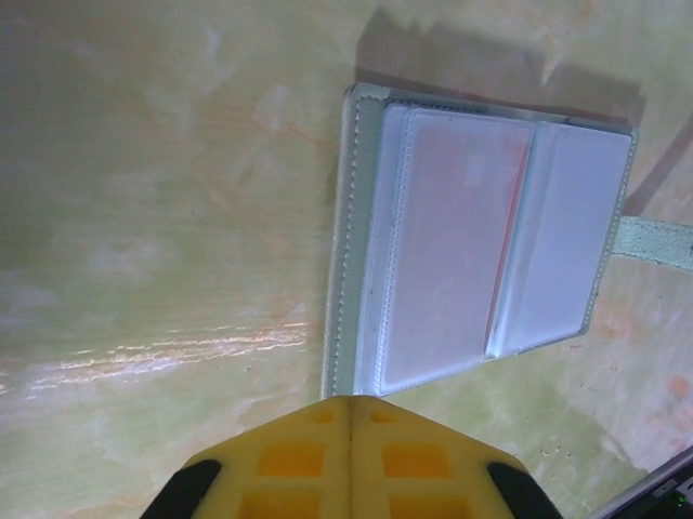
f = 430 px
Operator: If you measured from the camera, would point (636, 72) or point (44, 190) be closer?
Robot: Point (44, 190), it seems.
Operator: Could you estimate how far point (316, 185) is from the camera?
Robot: Roughly 12.1cm.
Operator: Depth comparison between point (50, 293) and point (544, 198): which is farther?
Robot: Point (544, 198) is further.
